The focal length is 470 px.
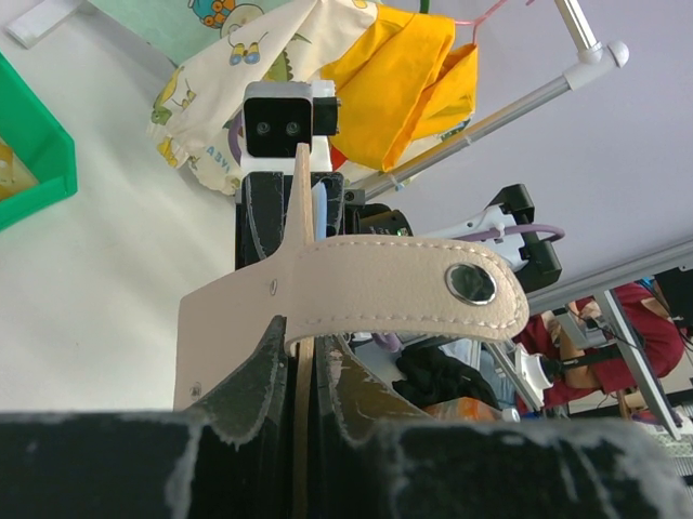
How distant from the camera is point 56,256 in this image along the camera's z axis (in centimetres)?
49.5

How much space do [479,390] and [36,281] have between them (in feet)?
2.80

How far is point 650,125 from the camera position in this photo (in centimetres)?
75.1

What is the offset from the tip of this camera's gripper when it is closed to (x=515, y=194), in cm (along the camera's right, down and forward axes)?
(17.4, -8.2, 31.2)

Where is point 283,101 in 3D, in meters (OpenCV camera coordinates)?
(-0.038, -0.094, 0.275)

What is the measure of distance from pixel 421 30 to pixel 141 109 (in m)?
0.43

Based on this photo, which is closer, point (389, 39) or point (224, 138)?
point (389, 39)

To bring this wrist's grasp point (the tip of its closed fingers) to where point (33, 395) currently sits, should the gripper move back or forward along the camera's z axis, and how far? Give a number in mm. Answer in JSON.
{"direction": "forward", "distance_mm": 275}

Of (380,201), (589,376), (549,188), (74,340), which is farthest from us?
(589,376)

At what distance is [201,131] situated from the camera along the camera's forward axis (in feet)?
1.65

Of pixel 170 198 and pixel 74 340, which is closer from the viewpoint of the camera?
pixel 74 340

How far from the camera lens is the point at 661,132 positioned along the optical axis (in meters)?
0.75

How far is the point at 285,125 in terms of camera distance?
28.5cm

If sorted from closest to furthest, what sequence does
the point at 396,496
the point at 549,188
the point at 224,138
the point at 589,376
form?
the point at 396,496 → the point at 224,138 → the point at 549,188 → the point at 589,376

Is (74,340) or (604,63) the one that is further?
(604,63)

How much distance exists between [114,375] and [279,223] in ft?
1.18

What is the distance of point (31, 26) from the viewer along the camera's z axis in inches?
22.59

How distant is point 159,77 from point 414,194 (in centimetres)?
49.6

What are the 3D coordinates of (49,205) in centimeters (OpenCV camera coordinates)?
(-34.3, -6.2, 51.1)

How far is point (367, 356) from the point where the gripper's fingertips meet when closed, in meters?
0.80

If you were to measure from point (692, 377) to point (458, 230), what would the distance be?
4749 millimetres

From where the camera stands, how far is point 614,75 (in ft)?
2.39

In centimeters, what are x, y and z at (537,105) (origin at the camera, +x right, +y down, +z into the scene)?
(23.0, -18.7, 58.5)

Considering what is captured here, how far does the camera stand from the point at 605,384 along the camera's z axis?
1.52 meters

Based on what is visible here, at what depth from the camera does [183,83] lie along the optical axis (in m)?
0.51

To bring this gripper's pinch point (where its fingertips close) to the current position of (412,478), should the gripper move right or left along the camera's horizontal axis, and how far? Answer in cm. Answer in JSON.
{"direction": "right", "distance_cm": 1.8}

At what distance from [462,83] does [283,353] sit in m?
0.61
